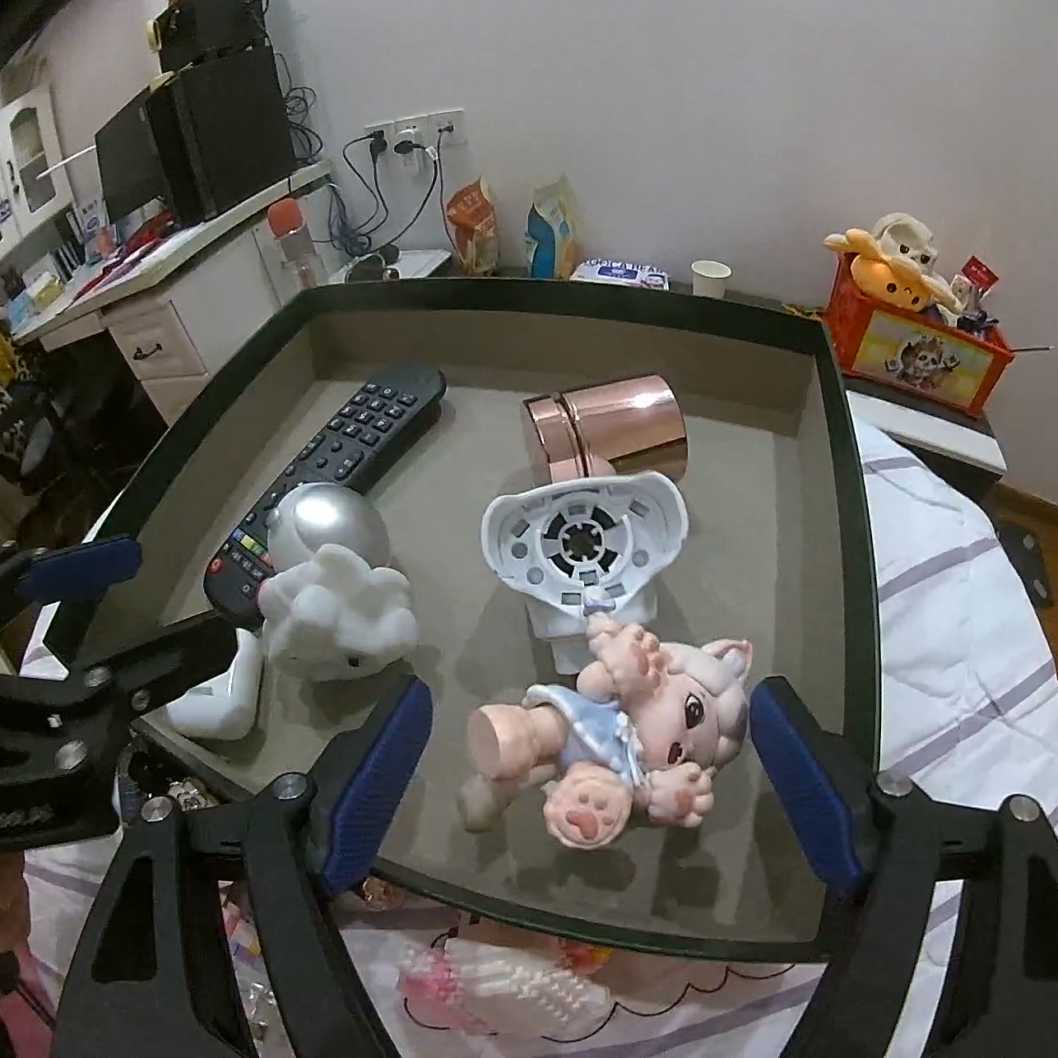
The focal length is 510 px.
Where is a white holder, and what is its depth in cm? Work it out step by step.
Pixel: (581, 547)
Edge pixels: (523, 594), (679, 493)
Size in the image = √((679 − 523)² + (594 − 493)²) = 186 px
Real size ≈ 5.0 cm
Depth = focal length × real size ÷ size in the image = 510 × 5.0 ÷ 186 = 13.7 cm
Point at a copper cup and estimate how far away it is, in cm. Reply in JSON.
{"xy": [613, 428], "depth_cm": 17.0}
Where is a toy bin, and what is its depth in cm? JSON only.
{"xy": [896, 346], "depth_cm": 69.3}
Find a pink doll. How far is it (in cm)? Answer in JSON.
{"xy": [645, 733], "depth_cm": 10.5}
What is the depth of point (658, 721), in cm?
10.7
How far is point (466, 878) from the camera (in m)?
0.13
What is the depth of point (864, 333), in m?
0.70
